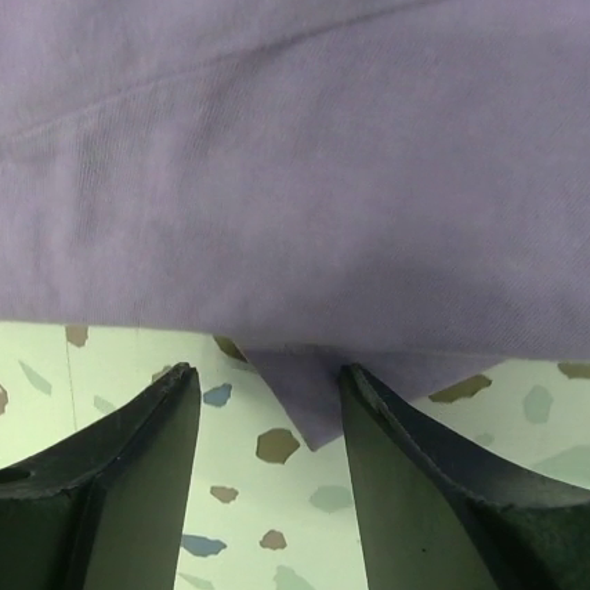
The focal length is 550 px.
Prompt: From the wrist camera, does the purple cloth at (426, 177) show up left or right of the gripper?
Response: Right

